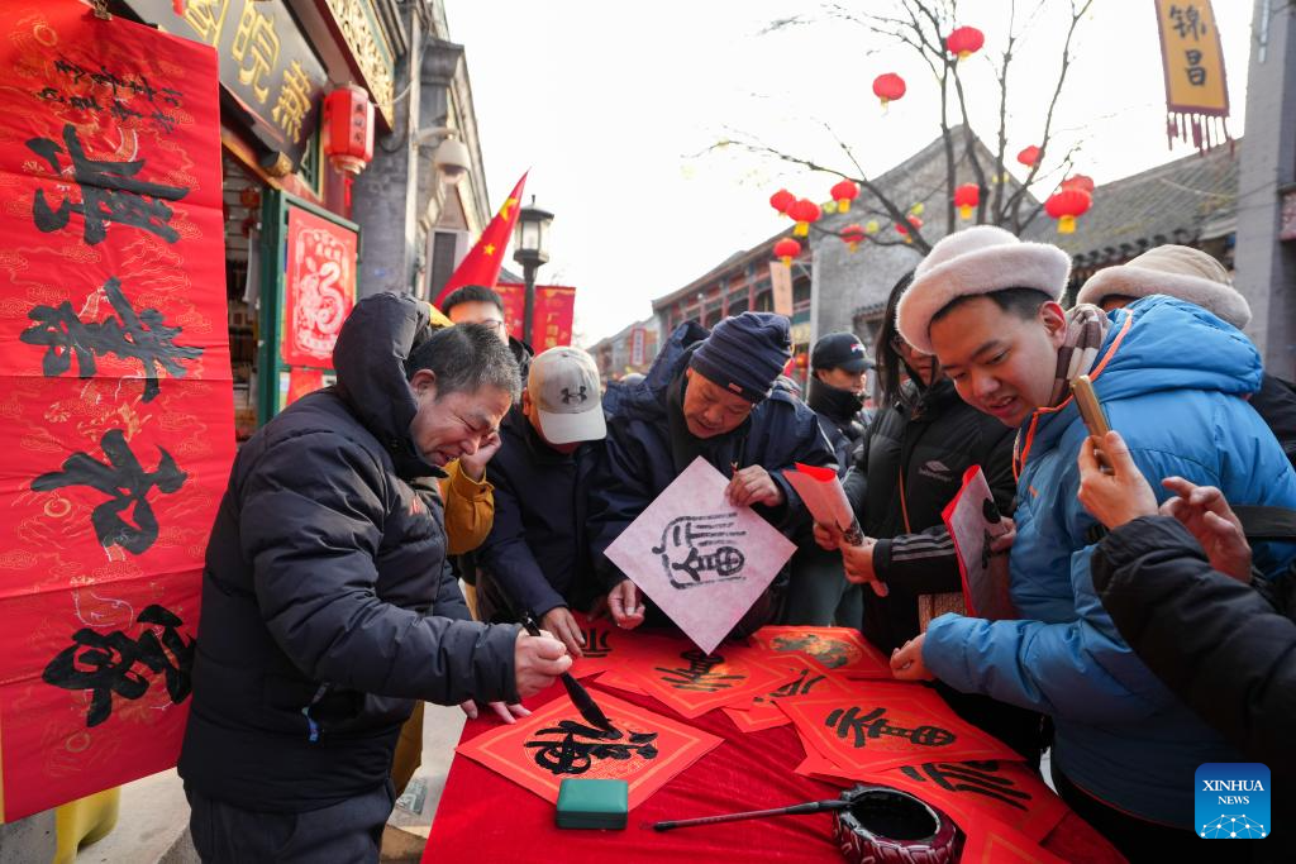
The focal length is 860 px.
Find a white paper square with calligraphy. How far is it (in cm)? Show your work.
Location: (701, 554)
Opposite edges: (662, 492), (741, 616)
Span in the image = sqrt((741 - 662)**2 + (616 - 492)**2) = 147 px
True span ~ 30.9 cm
Distance from the camera = focal length * true span / span in the image = 860 * 30.9 / 147 = 180.8 cm
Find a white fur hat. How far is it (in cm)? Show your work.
Location: (1172, 281)
Opposite edges: (1090, 276), (1246, 299)
Span in the image = sqrt((1246 - 1090)**2 + (299 - 276)**2) = 158 px
True span ~ 31.8 cm
Distance from the camera = focal length * true span / span in the image = 860 * 31.8 / 158 = 173.1 cm
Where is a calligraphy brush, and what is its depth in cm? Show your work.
Location: (756, 814)
Opposite edges: (652, 826), (849, 801)
Span in the image = sqrt((849 - 652)**2 + (826 - 801)**2) = 199 px
True span ~ 27.9 cm
Distance from the camera = focal length * true span / span in the image = 860 * 27.9 / 199 = 120.6 cm
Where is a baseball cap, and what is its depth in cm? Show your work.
Location: (567, 395)
Opposite edges: (552, 348), (580, 440)
Span in the image = sqrt((580 - 552)**2 + (440 - 348)**2) = 96 px
True span ~ 21.1 cm
Distance from the camera = focal length * true span / span in the image = 860 * 21.1 / 96 = 189.0 cm
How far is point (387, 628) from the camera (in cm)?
115.2
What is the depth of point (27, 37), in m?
1.446
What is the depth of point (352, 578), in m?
1.165
